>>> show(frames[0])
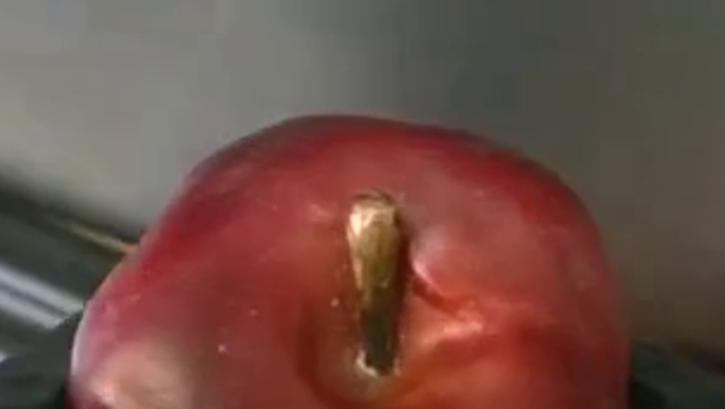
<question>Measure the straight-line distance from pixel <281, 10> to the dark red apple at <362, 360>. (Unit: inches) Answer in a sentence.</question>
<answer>From pixel <281, 10> to the dark red apple at <362, 360> it is 3.6 in.</answer>
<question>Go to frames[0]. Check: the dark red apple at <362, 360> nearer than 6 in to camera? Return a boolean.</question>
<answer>True</answer>
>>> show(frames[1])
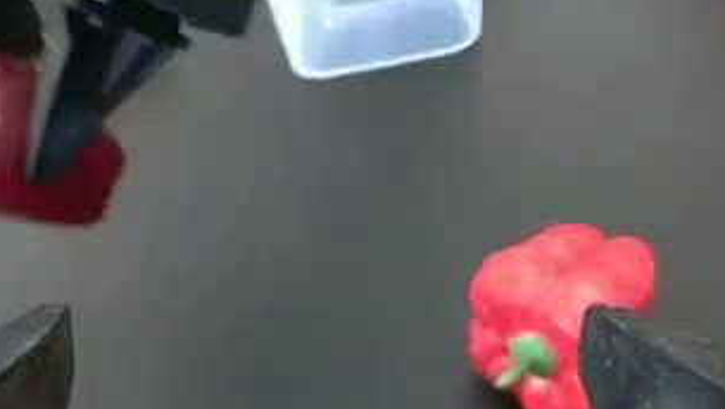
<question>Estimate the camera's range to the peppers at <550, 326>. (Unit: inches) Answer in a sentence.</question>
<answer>In camera coordinates, the peppers at <550, 326> have a depth of 11.3 in.</answer>
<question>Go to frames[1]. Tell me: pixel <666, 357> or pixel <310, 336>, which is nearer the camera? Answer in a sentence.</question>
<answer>Between pixel <666, 357> and pixel <310, 336>, the one more in the foreground is pixel <666, 357>.</answer>
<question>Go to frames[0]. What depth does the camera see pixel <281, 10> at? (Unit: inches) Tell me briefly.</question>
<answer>The distance from the camera to pixel <281, 10> is 5.7 in.</answer>
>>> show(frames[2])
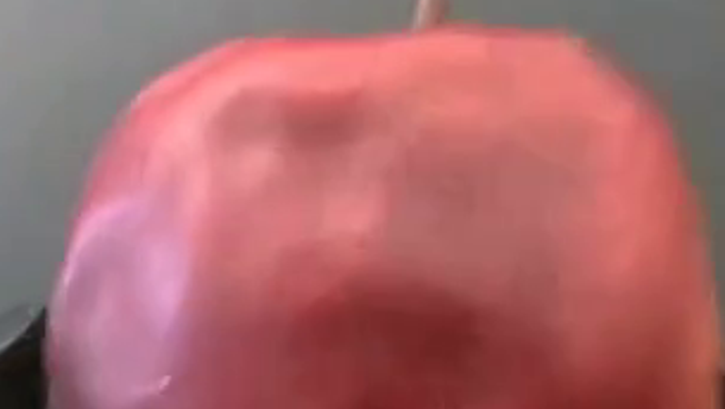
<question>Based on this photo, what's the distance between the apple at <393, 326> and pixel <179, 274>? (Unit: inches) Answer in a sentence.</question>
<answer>In the real scene, the apple at <393, 326> and pixel <179, 274> are separated by 0.8 in, point to point.</answer>
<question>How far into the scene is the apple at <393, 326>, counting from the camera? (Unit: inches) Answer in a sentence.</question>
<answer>From the lens, the apple at <393, 326> is about 2.8 in away.</answer>
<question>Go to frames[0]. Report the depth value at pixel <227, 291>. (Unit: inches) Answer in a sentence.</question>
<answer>Relative to the camera, pixel <227, 291> sits at a depth of 2.7 in.</answer>
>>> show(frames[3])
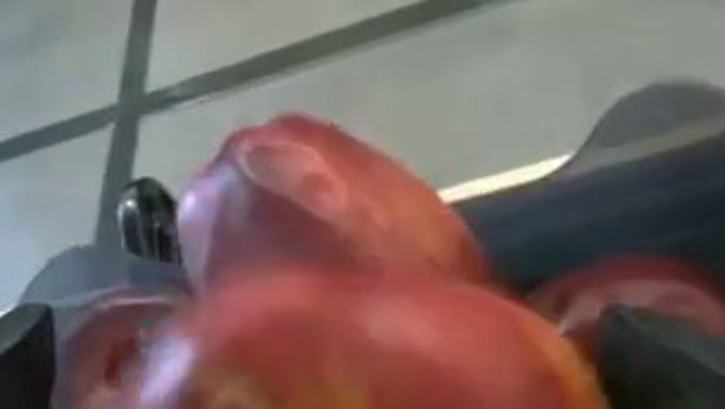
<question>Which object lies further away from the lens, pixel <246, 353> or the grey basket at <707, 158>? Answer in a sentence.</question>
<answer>Between pixel <246, 353> and the grey basket at <707, 158>, the one lying at greater depth is the grey basket at <707, 158>.</answer>
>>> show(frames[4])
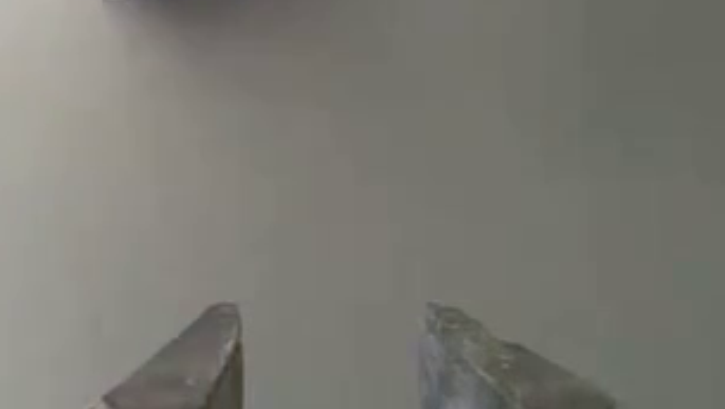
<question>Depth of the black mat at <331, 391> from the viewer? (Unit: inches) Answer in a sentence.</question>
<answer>The black mat at <331, 391> appears at a camera distance of 11.6 in.</answer>
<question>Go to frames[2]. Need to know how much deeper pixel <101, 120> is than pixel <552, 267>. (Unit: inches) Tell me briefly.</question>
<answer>Relative to pixel <552, 267>, pixel <101, 120> is further back by 2.0 in.</answer>
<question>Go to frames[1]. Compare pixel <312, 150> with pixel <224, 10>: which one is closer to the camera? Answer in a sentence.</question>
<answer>Between pixel <312, 150> and pixel <224, 10>, the lens is nearest to pixel <224, 10>.</answer>
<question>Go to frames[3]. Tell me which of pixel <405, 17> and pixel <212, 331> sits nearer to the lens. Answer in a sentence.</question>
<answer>In the depth comparison of pixel <405, 17> and pixel <212, 331>, the closer one is pixel <212, 331>.</answer>
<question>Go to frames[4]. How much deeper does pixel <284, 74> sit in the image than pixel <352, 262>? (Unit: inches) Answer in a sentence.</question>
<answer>From the viewpoint, pixel <284, 74> is farther than pixel <352, 262> by approximately 2.7 in.</answer>
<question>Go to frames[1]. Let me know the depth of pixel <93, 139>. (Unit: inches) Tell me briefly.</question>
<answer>The camera sees pixel <93, 139> at a depth of 11.5 in.</answer>
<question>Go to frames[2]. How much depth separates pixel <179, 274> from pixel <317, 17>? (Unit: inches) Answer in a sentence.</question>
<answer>Along the viewing axis, pixel <317, 17> lies beyond pixel <179, 274> by 2.2 in.</answer>
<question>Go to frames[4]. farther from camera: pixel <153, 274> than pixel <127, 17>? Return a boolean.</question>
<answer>False</answer>
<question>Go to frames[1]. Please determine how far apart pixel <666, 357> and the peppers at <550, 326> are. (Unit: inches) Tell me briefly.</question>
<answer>Straight-line distance, pixel <666, 357> to the peppers at <550, 326>: 7.9 in.</answer>
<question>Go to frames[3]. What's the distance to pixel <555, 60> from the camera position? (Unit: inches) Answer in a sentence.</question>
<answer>Seen from the camera, pixel <555, 60> lies at a depth of 57.1 in.</answer>
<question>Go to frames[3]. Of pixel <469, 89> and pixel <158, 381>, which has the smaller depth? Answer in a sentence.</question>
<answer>In the depth comparison of pixel <469, 89> and pixel <158, 381>, the closer one is pixel <158, 381>.</answer>
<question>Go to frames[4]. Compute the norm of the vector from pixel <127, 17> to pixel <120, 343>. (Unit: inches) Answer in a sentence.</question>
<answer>The segment joining pixel <127, 17> and pixel <120, 343> has a length of 8.4 in.</answer>
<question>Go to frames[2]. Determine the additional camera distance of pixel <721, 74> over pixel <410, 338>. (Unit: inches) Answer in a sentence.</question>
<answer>From the camera, pixel <721, 74> is more distant than pixel <410, 338> by 2.1 in.</answer>
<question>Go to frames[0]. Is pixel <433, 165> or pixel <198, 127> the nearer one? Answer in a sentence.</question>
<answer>Between pixel <433, 165> and pixel <198, 127>, the lens is nearest to pixel <433, 165>.</answer>
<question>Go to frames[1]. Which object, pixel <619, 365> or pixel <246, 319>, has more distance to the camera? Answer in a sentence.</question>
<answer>Of pixel <619, 365> and pixel <246, 319>, the more distant from the viewpoint is pixel <246, 319>.</answer>
